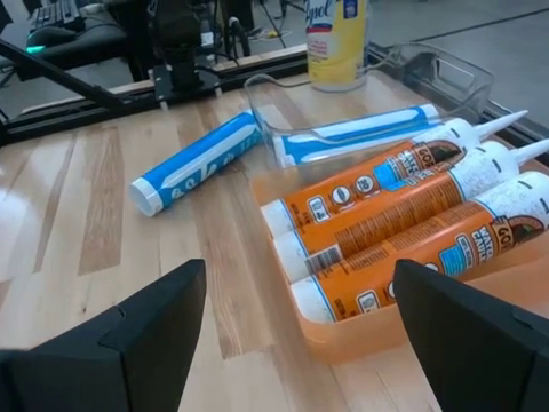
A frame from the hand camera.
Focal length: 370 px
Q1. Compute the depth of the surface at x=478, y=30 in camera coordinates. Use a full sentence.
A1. The camera's distance to the surface at x=478, y=30 comes out to 125.7 inches.

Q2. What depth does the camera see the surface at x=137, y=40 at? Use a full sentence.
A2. The distance from the camera to the surface at x=137, y=40 is 40.6 inches.

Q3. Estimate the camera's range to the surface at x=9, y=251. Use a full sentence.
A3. The camera's distance to the surface at x=9, y=251 comes out to 17.3 inches.

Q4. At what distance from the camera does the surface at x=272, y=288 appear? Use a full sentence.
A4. The camera sees the surface at x=272, y=288 at a depth of 13.7 inches.

